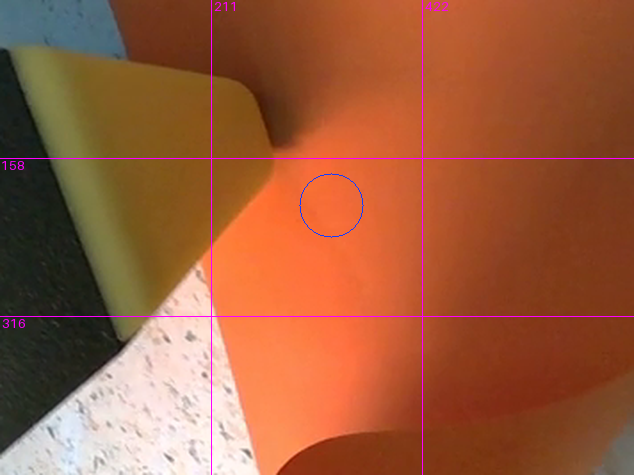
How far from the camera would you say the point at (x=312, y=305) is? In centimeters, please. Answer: 11.7 cm
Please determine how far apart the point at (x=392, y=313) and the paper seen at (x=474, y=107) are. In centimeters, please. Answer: 3.4 cm
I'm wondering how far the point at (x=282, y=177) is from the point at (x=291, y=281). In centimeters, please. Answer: 1.8 cm
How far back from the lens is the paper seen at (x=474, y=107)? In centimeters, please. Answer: 9.1 cm
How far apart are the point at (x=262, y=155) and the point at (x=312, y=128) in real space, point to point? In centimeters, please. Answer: 0.9 cm
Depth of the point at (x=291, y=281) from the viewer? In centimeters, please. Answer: 11.9 cm
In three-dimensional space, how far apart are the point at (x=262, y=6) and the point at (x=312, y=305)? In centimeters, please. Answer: 4.9 cm
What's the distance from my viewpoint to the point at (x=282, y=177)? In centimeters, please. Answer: 11.4 cm
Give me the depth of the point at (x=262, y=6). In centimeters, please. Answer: 11.0 cm
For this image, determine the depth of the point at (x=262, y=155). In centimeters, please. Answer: 10.7 cm
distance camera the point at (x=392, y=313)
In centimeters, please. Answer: 10.7 cm
